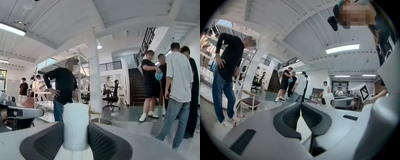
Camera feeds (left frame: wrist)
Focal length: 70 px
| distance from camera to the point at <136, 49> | 7.13 meters |
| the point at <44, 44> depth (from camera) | 1.97 meters |
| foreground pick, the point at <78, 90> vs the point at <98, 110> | The point at <78, 90> |
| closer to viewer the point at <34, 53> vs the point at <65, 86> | The point at <65, 86> |
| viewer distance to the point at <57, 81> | 1.11 meters |
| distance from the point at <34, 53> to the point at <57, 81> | 2.96 meters |
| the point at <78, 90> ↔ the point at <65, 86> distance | 0.34 meters |
